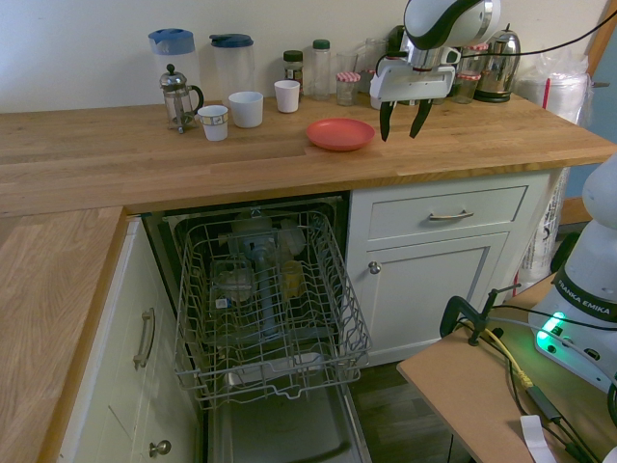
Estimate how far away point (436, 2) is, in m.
0.586
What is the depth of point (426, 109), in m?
0.866
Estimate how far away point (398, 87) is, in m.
0.790
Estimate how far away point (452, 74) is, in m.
0.819
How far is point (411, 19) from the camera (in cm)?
62.2
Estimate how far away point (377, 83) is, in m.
0.774
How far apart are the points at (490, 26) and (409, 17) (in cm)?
15.0
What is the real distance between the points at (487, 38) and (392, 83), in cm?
18.5
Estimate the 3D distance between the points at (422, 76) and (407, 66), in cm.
5.4
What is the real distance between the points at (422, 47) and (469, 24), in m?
0.080
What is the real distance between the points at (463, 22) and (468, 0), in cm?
6.2
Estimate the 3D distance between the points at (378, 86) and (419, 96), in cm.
11.6
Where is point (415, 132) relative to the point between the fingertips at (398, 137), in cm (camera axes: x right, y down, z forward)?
4.0, -1.2, 0.2
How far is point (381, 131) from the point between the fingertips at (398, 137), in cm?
5.3
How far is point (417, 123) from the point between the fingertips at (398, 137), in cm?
5.3
